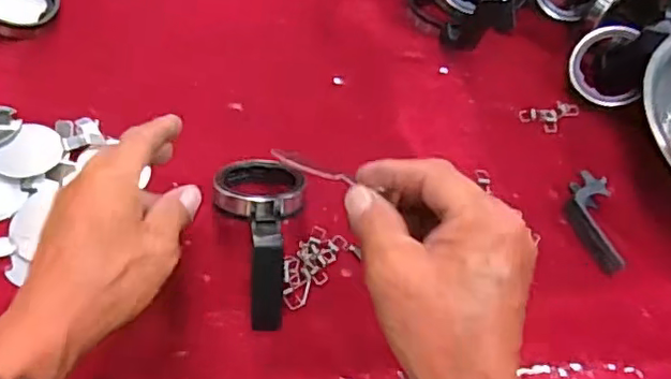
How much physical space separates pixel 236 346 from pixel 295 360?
4.2cm

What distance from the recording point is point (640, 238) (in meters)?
0.525

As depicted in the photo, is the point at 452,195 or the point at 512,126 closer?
the point at 452,195

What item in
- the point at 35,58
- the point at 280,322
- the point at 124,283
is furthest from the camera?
the point at 35,58

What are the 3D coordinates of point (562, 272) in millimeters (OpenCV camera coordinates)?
(169, 63, 495)

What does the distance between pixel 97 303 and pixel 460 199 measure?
19.0 centimetres

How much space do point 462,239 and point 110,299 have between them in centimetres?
17.9

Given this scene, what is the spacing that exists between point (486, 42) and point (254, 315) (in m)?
0.341

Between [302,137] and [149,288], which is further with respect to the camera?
[302,137]

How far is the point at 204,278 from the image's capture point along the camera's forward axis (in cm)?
44.2

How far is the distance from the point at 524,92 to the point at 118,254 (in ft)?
1.338

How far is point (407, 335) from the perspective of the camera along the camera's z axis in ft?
0.956

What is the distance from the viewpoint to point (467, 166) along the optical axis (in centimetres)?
54.3

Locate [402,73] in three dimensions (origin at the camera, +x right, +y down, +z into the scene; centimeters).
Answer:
(5.8, -10.3, 58.5)

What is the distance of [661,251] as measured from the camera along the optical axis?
51.9 centimetres

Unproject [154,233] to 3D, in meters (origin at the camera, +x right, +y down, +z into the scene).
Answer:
(-0.101, 0.025, 0.344)

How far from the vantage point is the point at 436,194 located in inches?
12.86

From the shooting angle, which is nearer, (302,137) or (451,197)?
(451,197)

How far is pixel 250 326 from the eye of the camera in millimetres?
423

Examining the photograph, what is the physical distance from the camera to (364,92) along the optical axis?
56.8 cm

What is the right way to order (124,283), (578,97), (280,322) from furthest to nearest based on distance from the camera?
(578,97) → (280,322) → (124,283)

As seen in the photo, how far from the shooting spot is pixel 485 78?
594 mm

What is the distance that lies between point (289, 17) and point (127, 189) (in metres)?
0.313
